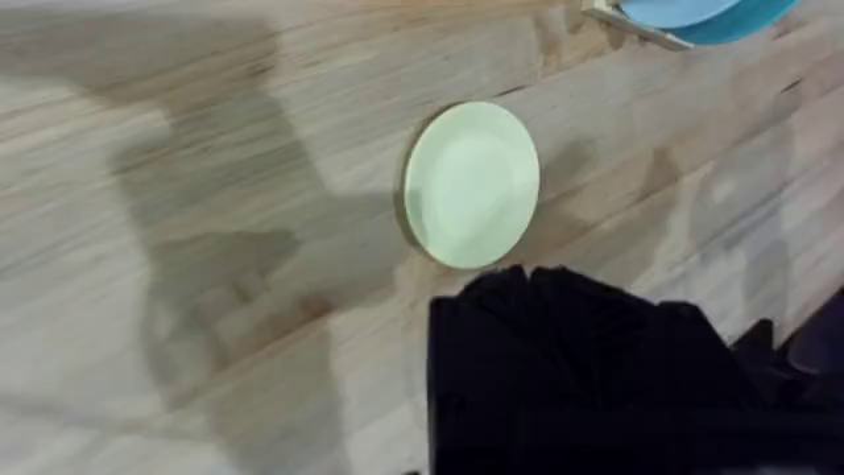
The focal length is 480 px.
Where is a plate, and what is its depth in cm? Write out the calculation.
Pixel: (471, 185)
Edge pixels: (453, 268), (486, 101)
Size in the image = sqrt((486 - 453)**2 + (268 - 101)**2) = 170 px
Real size ~ 11.8 cm
Distance = focal length * real size / size in the image = 480 * 11.8 / 170 = 33.3 cm
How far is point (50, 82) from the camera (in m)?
0.216
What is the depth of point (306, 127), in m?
0.276
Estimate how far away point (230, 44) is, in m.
0.250
